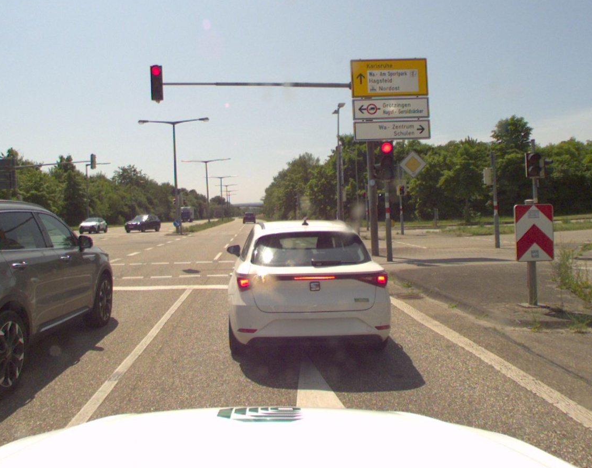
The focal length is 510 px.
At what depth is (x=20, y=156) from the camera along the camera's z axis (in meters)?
72.7

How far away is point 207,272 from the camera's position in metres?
13.4

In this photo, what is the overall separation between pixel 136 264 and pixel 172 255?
9.91 ft

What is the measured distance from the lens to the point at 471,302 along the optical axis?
774 cm

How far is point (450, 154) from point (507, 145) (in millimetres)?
5815

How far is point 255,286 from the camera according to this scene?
16.4 ft

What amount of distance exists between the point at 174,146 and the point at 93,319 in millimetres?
34652

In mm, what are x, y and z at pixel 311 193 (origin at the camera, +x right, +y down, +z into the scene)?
(1691, -5054, 64570)

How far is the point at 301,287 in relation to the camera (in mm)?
4955

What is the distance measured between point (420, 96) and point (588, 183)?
48.2 m

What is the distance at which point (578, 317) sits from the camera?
6.59 metres

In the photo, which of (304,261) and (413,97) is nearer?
(304,261)

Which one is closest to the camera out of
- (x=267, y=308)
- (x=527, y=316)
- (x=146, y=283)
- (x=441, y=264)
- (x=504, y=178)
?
(x=267, y=308)

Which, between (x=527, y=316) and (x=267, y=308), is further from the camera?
(x=527, y=316)

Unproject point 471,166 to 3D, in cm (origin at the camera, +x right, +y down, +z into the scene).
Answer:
(1513, -585, 4625)

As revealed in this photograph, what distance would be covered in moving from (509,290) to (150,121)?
35.7 metres

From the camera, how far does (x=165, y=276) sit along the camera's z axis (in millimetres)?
12650

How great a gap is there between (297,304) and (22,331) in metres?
2.52

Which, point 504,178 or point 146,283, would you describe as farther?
point 504,178

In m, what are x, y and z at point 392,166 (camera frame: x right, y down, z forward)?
(2.74, -1.96, 15.11)

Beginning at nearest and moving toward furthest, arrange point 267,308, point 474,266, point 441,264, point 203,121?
1. point 267,308
2. point 474,266
3. point 441,264
4. point 203,121

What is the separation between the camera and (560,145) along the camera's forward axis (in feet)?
197

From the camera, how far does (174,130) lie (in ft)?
130
